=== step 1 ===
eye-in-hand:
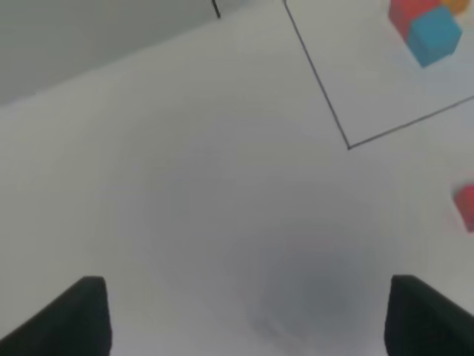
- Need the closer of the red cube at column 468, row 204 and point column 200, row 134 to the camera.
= red cube at column 468, row 204
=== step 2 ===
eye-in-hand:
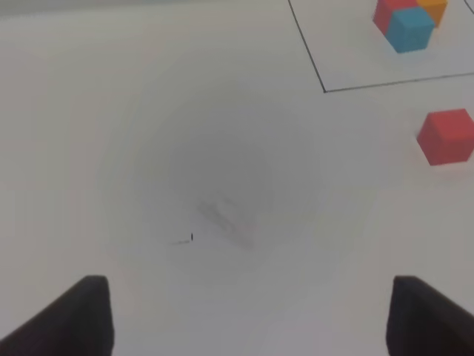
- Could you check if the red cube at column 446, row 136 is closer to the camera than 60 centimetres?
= Yes.
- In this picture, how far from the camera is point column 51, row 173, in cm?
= 46.1
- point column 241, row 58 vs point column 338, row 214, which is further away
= point column 241, row 58
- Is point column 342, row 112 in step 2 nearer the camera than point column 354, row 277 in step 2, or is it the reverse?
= point column 354, row 277 in step 2
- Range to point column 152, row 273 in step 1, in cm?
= 53.1
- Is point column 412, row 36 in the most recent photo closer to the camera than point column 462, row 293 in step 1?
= No.
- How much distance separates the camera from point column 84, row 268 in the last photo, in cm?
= 39.1
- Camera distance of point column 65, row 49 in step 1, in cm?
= 57.2
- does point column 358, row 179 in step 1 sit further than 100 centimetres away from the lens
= No.
